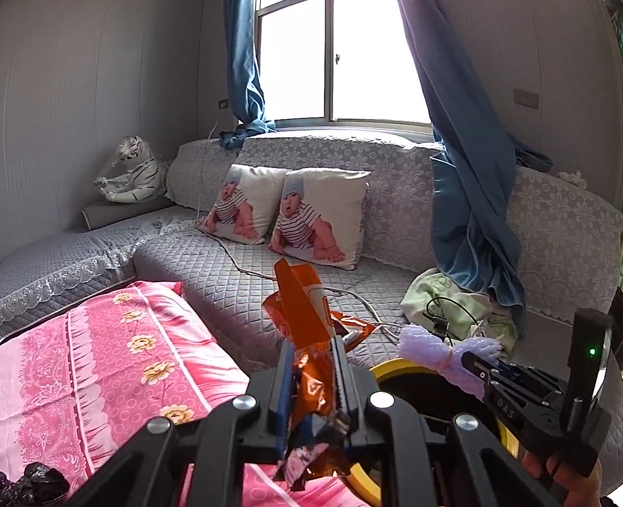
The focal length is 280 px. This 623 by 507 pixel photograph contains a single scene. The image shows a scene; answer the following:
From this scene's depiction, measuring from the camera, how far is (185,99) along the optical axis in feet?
6.811

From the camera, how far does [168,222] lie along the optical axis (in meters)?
1.478

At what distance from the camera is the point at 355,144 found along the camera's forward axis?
116.6cm

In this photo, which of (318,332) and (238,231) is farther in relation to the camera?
(238,231)

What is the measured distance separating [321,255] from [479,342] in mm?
801

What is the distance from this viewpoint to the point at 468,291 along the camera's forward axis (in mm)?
672

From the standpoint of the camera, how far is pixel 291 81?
5.719ft

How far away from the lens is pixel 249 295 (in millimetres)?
784

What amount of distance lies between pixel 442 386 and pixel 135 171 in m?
2.188

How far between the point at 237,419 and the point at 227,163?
1.729 m

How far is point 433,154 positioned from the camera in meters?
0.963

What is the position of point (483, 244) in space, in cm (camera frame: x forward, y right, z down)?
(76.7, 54.5, -4.1)

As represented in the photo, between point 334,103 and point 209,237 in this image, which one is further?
point 334,103

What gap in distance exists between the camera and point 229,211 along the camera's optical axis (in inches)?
49.45

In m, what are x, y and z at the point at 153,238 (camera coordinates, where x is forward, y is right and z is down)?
(1.272, -0.809, -0.091)

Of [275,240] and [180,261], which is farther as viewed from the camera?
[275,240]

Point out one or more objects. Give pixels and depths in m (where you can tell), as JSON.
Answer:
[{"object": "foam net", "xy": [432, 350]}, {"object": "yellow-rimmed trash bin", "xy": [385, 371], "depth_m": 0.394}, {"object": "grey quilted sofa", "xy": [228, 271], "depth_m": 0.931}, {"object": "crumpled orange snack wrapper", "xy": [305, 316], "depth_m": 0.125}]

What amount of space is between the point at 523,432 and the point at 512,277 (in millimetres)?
706
